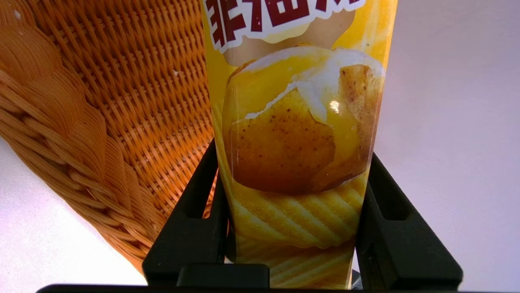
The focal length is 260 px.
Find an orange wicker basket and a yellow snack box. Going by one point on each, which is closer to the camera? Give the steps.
Orange wicker basket: pixel (105, 116), depth ≈ 17.7 cm
Yellow snack box: pixel (297, 51), depth ≈ 6.6 cm
Comparison: 6.6 < 17.7
Closer to the camera: yellow snack box
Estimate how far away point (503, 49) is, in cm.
30.3
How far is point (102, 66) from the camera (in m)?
0.171
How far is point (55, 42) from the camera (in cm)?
15.2
